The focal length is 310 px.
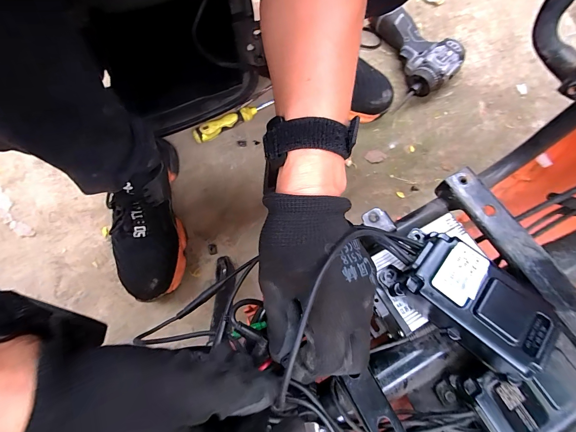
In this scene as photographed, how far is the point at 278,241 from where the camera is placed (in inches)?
7.93

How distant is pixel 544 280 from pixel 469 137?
0.38 metres

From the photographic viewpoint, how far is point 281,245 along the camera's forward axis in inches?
7.86

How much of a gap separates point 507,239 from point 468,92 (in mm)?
439

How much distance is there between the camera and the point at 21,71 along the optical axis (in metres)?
0.20

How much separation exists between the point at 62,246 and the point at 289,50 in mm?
512

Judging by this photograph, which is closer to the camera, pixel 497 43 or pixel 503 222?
pixel 503 222

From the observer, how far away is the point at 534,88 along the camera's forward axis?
1.906 feet

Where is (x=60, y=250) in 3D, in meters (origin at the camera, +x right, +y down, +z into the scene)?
(-0.380, 0.058, 0.511)

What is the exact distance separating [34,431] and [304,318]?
0.402 ft

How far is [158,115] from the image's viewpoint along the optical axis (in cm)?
52.3

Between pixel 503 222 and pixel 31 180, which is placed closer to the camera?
pixel 503 222

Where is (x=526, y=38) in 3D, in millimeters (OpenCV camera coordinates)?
(478, -356, 613)

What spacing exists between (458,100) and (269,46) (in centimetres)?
49.9

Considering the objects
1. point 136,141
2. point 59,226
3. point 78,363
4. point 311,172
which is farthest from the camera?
point 59,226

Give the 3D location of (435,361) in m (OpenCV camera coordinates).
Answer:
(0.125, 0.122, 0.258)

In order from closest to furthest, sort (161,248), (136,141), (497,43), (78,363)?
1. (78,363)
2. (136,141)
3. (161,248)
4. (497,43)

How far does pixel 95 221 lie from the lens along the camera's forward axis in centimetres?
52.2

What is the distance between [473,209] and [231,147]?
408mm

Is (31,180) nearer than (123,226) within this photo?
No

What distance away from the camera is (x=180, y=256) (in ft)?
1.58

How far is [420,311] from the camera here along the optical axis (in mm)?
246

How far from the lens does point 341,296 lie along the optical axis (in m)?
0.19
